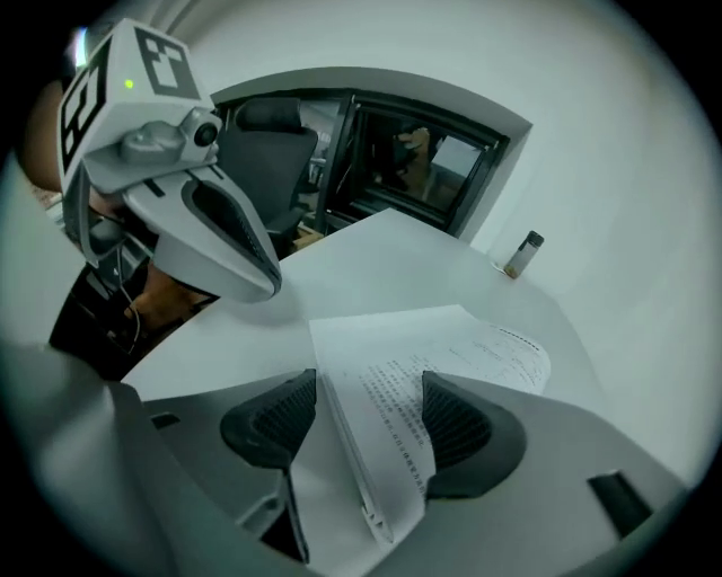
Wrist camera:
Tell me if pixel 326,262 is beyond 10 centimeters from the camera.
yes

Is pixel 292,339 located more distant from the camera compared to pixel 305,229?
no

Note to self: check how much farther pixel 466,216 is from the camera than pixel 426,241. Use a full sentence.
Pixel 466,216 sits deeper in the scene than pixel 426,241, by 35.1 centimeters.

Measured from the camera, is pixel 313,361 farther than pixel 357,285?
no

